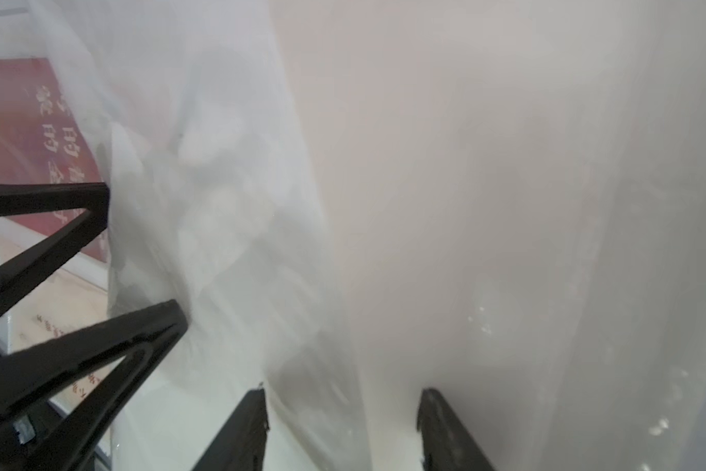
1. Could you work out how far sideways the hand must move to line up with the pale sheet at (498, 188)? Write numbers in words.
Forty millimetres right
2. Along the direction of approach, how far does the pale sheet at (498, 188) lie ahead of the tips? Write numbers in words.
Twenty millimetres
